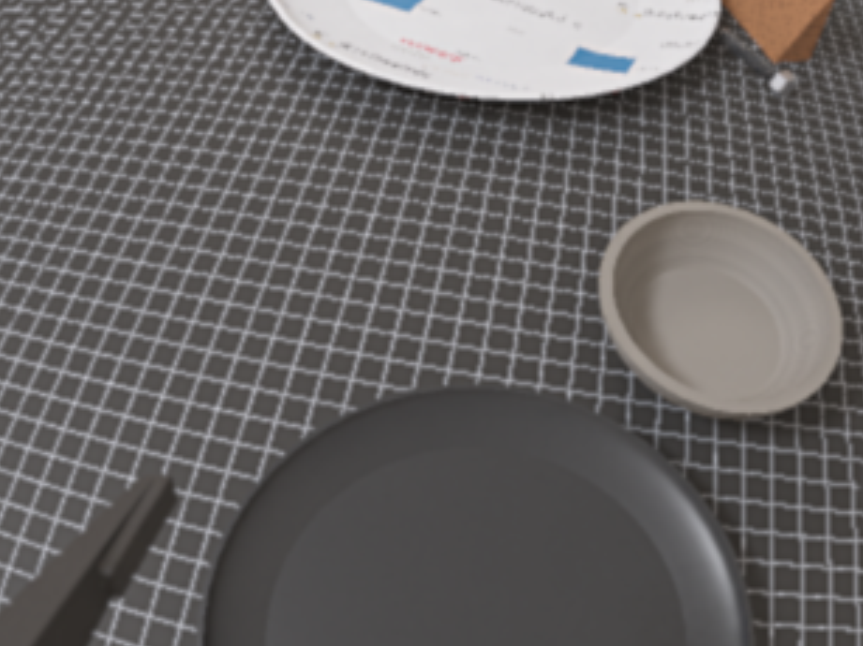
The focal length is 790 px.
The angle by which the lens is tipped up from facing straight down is 34°.
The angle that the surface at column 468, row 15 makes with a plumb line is 90°.
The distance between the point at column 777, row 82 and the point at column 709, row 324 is 15.6 cm.
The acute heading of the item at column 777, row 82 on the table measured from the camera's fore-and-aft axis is 33°.
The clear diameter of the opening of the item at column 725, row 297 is 7.9 cm.
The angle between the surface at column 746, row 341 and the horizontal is 0°.
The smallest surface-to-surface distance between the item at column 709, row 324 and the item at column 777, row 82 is 11.4 cm.
